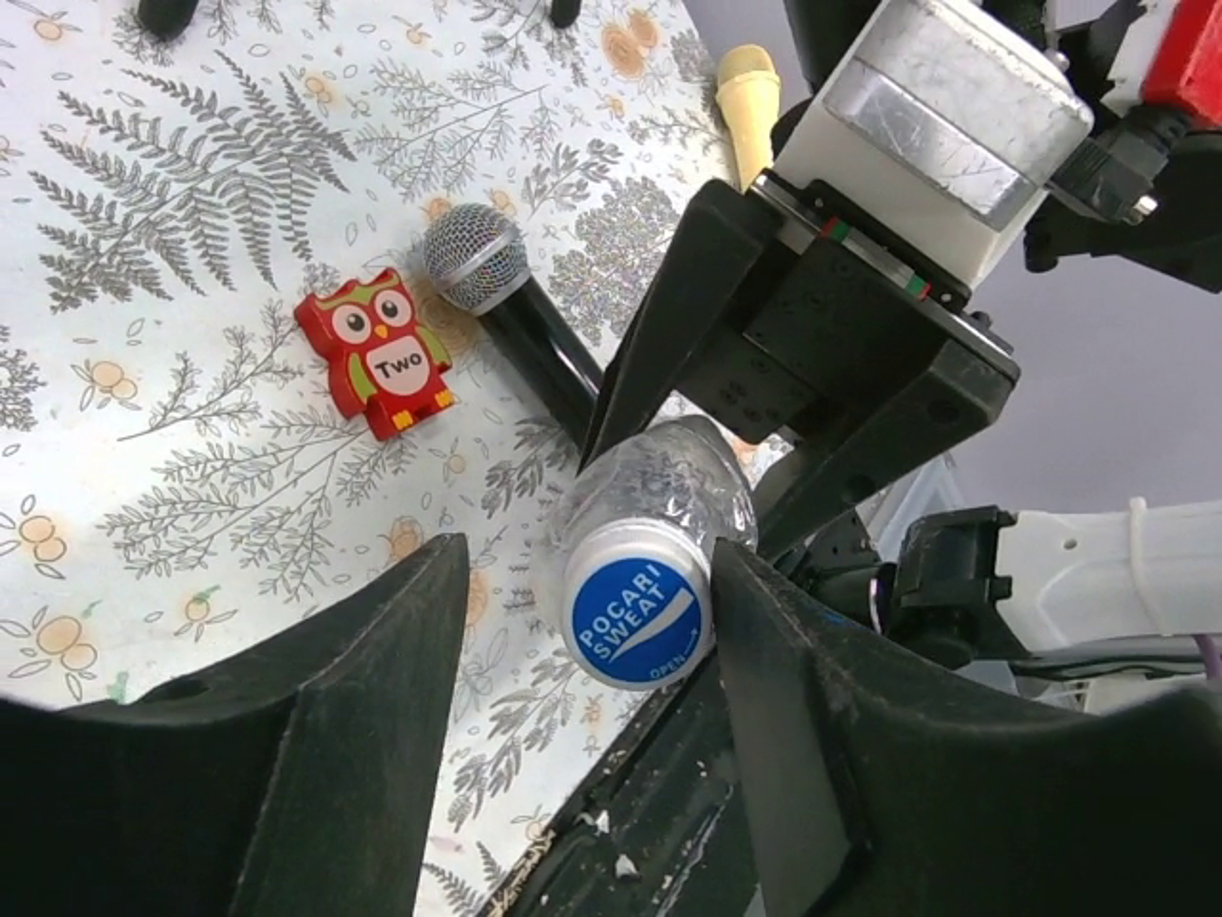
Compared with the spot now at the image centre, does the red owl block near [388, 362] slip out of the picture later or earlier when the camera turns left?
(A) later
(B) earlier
(A)
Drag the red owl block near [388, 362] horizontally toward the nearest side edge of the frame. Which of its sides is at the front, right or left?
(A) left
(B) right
(A)
